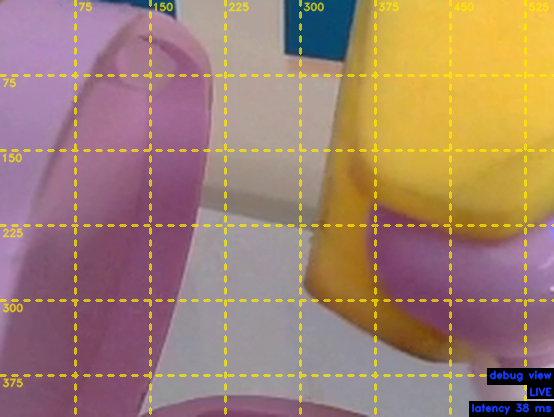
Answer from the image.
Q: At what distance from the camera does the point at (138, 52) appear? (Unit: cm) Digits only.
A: 7.2
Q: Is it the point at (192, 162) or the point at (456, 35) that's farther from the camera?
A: point at (192, 162)
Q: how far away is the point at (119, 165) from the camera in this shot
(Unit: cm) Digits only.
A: 8.2
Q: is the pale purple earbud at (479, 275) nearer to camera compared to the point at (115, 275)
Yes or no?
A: yes
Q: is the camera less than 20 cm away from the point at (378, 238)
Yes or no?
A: yes
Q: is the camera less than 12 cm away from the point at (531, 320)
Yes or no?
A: yes
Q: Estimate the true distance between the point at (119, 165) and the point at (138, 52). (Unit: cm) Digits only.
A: 1.4
